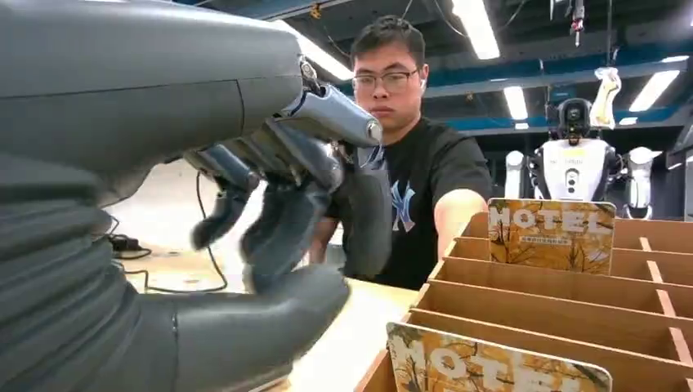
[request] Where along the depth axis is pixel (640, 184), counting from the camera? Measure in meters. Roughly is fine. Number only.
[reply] 1.70
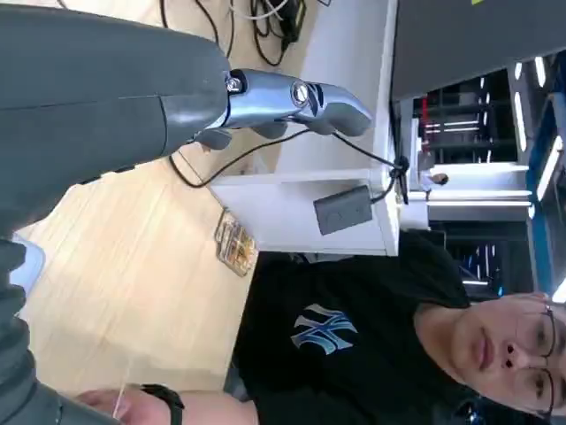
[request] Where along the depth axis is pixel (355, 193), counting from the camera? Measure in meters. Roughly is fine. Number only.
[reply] 0.48
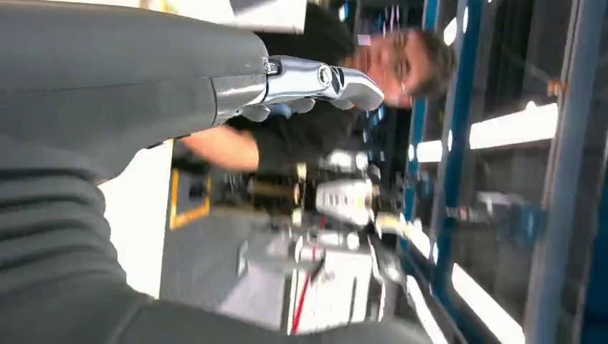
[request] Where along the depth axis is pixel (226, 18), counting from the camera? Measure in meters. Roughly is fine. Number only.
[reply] 0.59
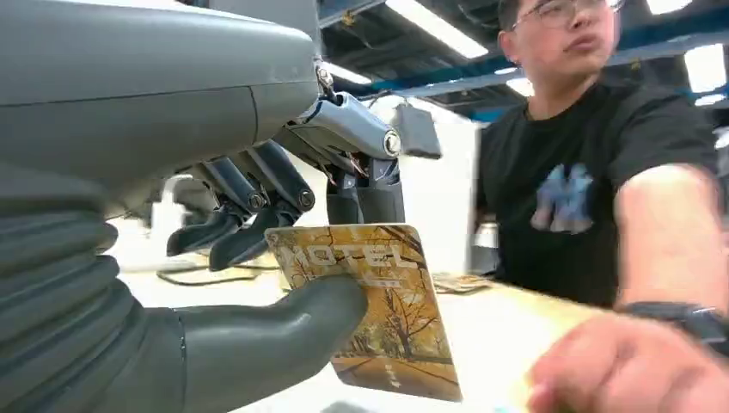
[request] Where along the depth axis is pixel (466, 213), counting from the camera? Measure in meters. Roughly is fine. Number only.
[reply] 0.59
